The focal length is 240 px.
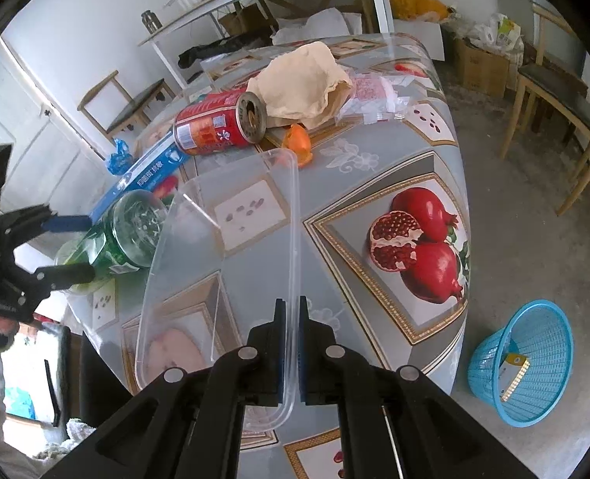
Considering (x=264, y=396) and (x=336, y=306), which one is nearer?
(x=264, y=396)

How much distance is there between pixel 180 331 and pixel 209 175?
0.16 meters

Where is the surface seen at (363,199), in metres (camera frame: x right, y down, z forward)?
(0.050, -0.030, 0.170)

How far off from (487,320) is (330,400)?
0.65 metres

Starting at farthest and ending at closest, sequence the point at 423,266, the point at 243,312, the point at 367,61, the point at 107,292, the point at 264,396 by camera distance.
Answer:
the point at 367,61
the point at 107,292
the point at 243,312
the point at 423,266
the point at 264,396

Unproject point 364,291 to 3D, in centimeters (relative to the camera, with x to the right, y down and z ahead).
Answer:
(4.1, 3.0, 13.6)

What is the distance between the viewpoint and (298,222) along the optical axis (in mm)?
179

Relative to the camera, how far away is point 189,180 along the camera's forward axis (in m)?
0.25

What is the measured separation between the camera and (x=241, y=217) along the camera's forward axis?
7.97 inches

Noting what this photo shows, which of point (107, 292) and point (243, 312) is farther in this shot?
point (107, 292)

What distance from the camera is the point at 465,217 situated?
0.16m

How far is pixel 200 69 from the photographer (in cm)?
150.7

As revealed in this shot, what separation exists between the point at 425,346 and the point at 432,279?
1.60 inches

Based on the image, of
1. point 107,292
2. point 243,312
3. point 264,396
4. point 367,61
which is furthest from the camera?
point 367,61

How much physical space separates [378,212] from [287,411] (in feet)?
0.46

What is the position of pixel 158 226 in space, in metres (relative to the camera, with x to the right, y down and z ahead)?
(-0.128, -0.013, 0.198)

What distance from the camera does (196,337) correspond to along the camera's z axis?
15.8cm

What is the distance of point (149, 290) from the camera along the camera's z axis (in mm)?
189

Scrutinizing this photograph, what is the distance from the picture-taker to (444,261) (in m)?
0.13

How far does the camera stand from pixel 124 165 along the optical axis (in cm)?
32.4

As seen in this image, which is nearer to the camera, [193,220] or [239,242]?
[239,242]

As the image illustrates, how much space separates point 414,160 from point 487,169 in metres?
0.81

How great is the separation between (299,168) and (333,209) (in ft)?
0.19
